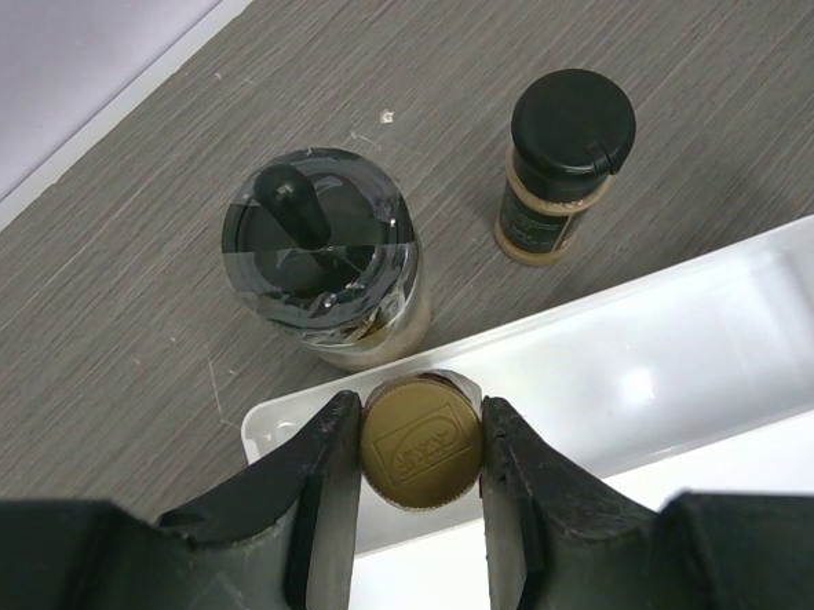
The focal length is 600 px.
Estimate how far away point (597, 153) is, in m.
0.194
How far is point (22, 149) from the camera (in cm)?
31.7
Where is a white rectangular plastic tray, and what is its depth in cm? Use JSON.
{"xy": [714, 379], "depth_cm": 27.9}
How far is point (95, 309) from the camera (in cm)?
30.3
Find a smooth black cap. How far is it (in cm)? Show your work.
Location: (572, 127)
Endpoints: (573, 69), (573, 200)
Apparent span = 200 - 69 = 131 px
True span: about 4.3 cm
Distance from the camera = focal length * true span / apparent span = 600 * 4.3 / 131 = 19.7 cm
